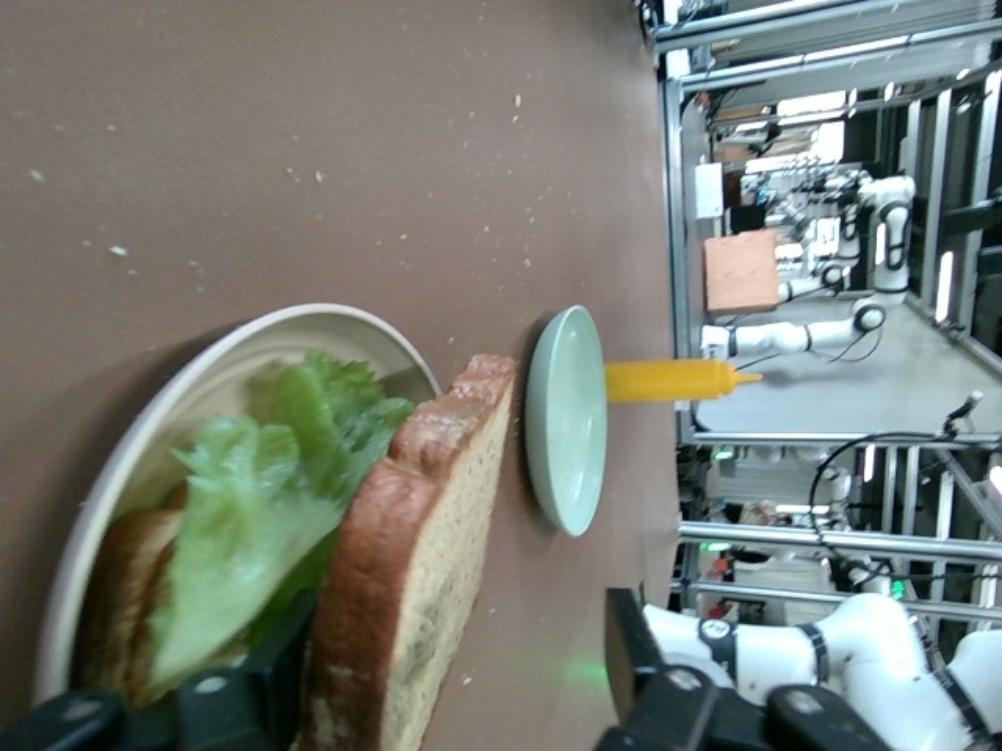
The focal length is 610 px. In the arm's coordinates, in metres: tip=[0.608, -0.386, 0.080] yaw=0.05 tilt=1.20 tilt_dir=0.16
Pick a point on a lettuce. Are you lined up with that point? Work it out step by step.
Lettuce: pixel (259, 501)
Where the gripper would land if it went straight down: (442, 608)
Gap right in the picture ≈ -0.021 m
Gap up in the picture ≈ 0.031 m
Picture right, in the arm's axes = (cos(yaw), sin(yaw)) = (cos(0.05), sin(0.05)) = (0.999, 0.050)
Picture up, in the arm's axes = (-sin(yaw), cos(yaw)) = (-0.050, 0.999)
Move = gap right × picture right + gap up × picture up = -0.021 × (0.999, 0.050) + 0.031 × (-0.050, 0.999) = (-0.023, 0.030) m
Target = tip + move = (0.608, -0.386) + (-0.023, 0.030) = (0.585, -0.356) m
Length of the move = √((-0.023)² + 0.030²) = 0.038 m
Lined up (within 0.02 m)? 0.038 ≥ 0.02, so no
